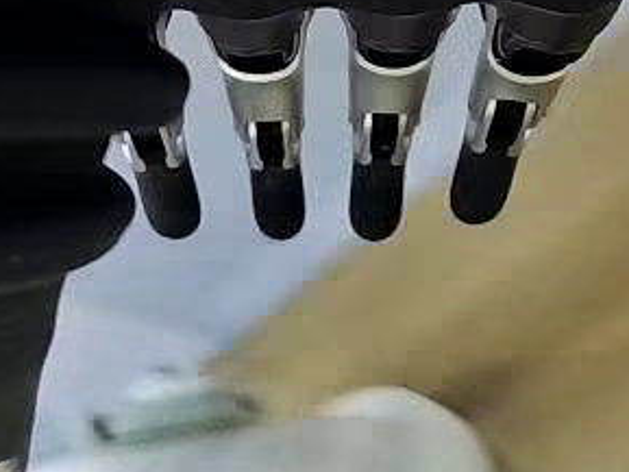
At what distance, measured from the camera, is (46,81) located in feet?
0.177

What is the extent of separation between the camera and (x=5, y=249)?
5.6cm

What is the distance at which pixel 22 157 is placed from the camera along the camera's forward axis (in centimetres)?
5.8

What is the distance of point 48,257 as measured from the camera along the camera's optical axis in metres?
0.059

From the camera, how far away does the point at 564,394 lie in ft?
0.666

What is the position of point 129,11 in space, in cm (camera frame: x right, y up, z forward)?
(-1.4, 1.7, 5.8)

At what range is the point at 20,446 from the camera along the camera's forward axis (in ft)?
0.234

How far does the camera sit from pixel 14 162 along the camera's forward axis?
57 millimetres

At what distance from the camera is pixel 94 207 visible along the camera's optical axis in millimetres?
62

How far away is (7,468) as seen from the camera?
0.230ft
